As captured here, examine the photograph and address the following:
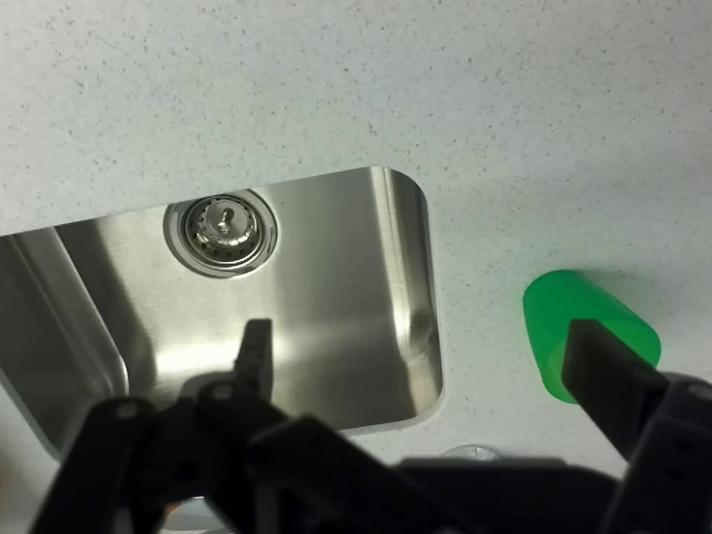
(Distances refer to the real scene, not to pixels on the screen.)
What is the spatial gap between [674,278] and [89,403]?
23.23 inches

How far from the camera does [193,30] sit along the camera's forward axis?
1.046 ft

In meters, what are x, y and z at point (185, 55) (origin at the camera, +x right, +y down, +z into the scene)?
(-0.104, -0.129, 0.325)

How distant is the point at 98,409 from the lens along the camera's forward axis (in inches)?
4.10

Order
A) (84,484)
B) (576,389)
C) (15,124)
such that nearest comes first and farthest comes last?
(84,484), (576,389), (15,124)

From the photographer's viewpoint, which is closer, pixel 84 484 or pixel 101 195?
pixel 84 484

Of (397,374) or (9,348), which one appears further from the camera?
(397,374)

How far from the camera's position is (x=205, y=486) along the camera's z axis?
0.114 metres

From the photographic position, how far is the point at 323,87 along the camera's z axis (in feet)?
1.128

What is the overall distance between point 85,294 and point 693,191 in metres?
0.558

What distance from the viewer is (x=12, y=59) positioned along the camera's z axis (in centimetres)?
31.7

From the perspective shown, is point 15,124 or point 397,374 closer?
point 15,124

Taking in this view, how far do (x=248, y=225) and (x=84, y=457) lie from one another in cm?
49.7

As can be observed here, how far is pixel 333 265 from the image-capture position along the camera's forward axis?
1.961 ft

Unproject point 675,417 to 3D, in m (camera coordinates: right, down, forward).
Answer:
(0.059, 0.028, 0.106)

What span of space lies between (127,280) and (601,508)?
0.572 meters

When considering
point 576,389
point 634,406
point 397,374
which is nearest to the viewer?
point 634,406

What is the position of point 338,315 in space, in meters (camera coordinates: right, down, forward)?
(-0.021, 0.056, 0.627)

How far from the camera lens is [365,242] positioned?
584 millimetres

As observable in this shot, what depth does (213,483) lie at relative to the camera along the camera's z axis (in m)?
0.115

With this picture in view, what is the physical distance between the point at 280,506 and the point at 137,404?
35mm

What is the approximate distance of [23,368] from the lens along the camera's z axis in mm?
487

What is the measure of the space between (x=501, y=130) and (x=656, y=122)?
102 millimetres
